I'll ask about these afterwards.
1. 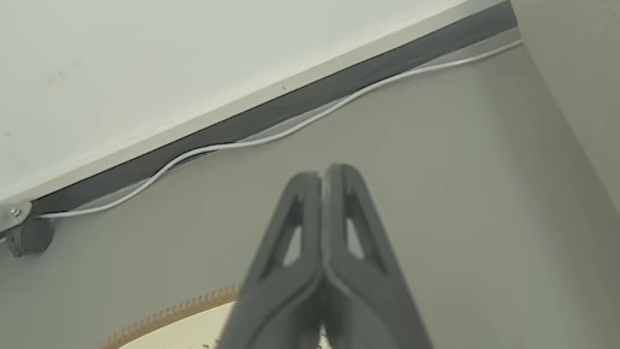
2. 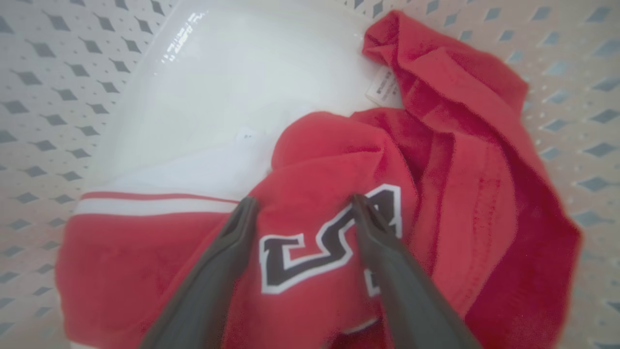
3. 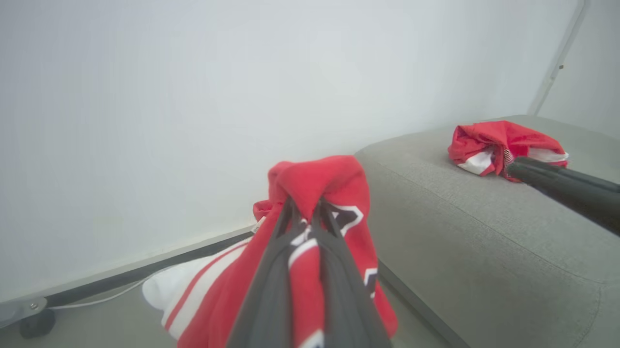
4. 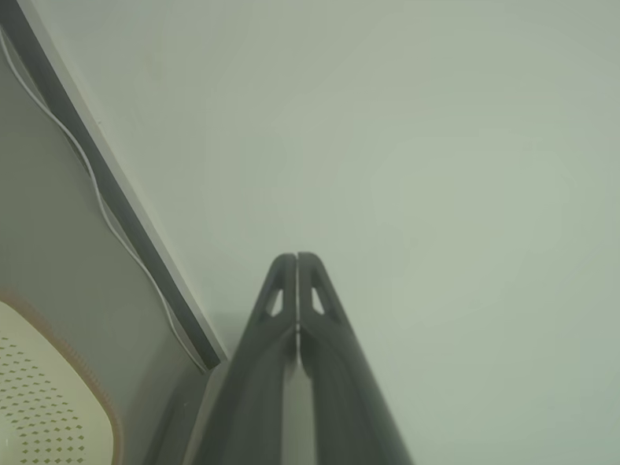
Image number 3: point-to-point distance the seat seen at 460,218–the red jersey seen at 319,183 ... 17 inches
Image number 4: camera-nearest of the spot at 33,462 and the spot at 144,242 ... the spot at 33,462
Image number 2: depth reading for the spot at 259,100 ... 6 inches
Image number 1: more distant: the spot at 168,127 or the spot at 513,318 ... the spot at 168,127
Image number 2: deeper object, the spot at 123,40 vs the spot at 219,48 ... the spot at 219,48
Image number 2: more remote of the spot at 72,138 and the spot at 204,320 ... the spot at 72,138
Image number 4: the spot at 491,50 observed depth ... 22 inches
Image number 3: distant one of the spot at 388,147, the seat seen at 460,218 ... the spot at 388,147
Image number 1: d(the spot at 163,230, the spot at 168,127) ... 6 inches
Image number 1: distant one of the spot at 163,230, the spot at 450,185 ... the spot at 163,230
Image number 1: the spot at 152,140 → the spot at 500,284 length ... 21 inches
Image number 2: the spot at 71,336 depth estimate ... 5 inches
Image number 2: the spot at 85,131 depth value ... 5 inches
